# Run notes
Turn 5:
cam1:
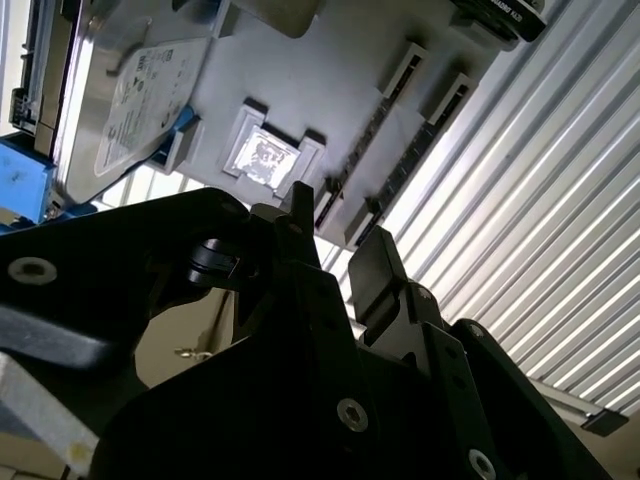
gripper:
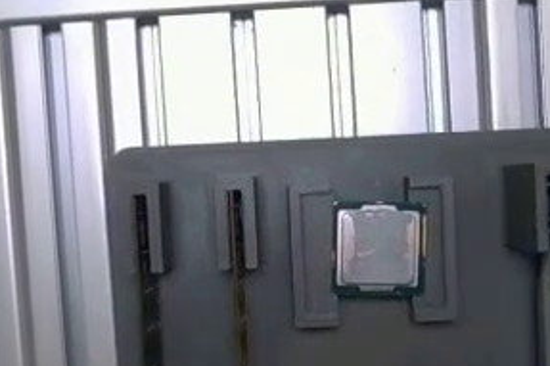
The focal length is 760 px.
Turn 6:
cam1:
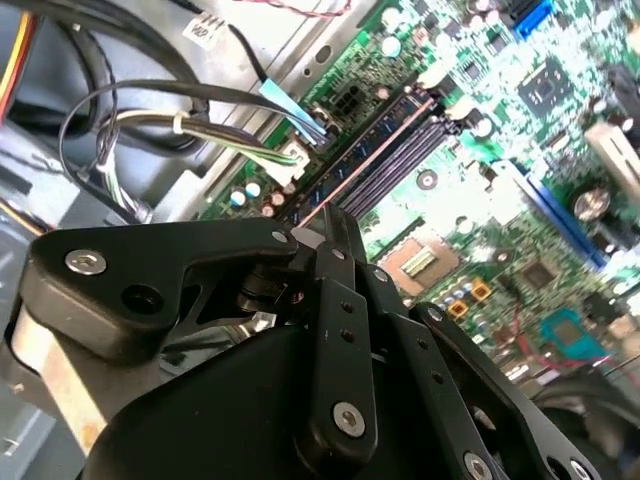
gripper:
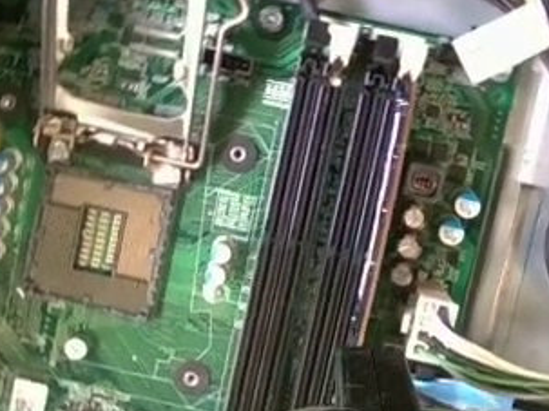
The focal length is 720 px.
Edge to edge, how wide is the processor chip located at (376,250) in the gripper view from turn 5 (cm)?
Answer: 3.3
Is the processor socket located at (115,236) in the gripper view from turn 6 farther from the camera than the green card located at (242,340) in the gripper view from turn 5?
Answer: no
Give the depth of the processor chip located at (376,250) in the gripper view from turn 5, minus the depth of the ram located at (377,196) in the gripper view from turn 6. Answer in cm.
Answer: 7.3
